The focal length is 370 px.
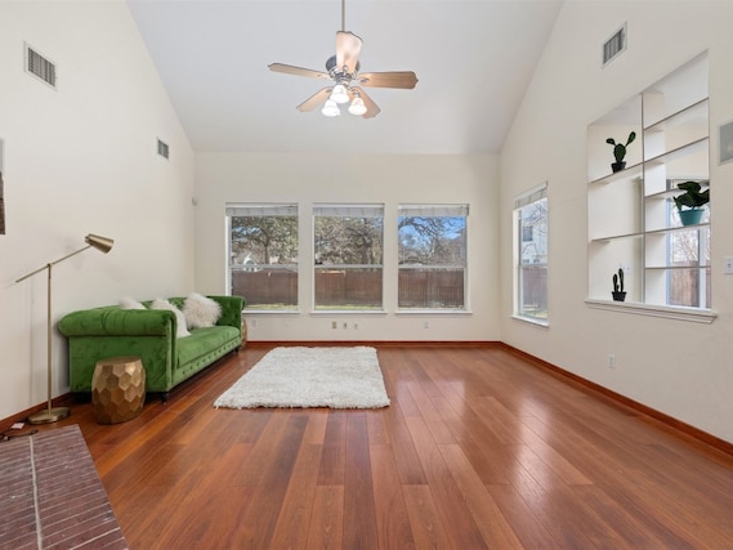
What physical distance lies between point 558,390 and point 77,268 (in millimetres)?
4655

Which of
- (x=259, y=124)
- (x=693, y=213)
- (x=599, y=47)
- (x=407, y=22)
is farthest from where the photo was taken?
(x=259, y=124)

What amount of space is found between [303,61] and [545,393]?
461 centimetres

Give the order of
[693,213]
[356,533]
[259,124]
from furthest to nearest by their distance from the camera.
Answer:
[259,124], [693,213], [356,533]

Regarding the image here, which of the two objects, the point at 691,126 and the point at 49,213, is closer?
the point at 49,213

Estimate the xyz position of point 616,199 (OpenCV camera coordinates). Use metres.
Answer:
(2.46, -0.75, 3.68)

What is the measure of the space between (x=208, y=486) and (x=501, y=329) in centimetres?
487

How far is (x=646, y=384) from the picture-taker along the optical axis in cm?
297

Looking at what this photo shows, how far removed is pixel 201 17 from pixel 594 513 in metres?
5.52

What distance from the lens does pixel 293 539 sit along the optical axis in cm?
150

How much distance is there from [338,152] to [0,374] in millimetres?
4644

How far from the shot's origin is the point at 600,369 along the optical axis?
3.49 metres

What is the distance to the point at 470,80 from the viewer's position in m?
4.82

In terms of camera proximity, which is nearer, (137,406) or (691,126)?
(137,406)

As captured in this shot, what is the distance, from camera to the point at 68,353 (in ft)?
10.3

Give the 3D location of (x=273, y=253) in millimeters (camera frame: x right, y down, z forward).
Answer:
(-1502, -353, 5847)

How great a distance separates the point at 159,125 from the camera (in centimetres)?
466

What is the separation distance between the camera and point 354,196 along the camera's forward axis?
5.75 m

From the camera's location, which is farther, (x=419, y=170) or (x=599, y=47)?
(x=419, y=170)

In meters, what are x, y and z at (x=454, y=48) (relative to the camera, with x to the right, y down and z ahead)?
(1.06, -2.75, 4.46)

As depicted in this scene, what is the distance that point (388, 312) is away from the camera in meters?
5.76

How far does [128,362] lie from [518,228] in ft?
16.4

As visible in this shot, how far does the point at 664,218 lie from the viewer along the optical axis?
329 centimetres
